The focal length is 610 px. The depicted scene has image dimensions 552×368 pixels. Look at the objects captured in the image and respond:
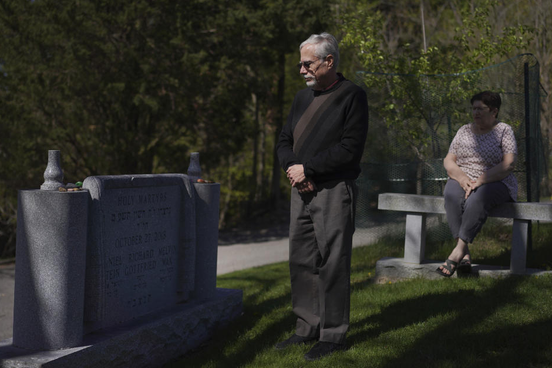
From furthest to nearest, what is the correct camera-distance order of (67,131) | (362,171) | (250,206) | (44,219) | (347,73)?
(250,206), (347,73), (67,131), (362,171), (44,219)

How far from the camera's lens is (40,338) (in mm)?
3883

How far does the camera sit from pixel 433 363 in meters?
3.92

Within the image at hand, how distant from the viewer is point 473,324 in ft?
15.2

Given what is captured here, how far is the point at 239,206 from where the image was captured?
17.7 m

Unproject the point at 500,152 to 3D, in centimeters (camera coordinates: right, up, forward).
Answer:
(211, 30, 576)

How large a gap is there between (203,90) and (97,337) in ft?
31.4

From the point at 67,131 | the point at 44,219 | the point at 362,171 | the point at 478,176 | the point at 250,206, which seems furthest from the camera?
the point at 250,206

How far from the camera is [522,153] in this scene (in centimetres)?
759

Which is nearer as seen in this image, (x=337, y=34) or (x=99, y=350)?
(x=99, y=350)

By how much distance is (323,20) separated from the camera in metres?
13.6

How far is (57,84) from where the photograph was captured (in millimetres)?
12279

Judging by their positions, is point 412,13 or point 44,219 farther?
point 412,13

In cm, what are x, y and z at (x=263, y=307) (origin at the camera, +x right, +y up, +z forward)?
(-12, -124, 615)

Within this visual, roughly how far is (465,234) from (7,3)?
32.9 ft

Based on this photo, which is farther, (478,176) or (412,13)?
(412,13)

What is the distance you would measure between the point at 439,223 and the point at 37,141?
8063 mm

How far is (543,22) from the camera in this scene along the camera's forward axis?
13.6m

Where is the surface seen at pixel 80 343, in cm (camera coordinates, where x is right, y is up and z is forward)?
(-128, -104, 399)

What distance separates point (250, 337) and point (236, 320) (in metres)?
0.70

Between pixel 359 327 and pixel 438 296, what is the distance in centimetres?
102

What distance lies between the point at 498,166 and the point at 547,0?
390 inches

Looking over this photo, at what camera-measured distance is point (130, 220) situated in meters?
4.57
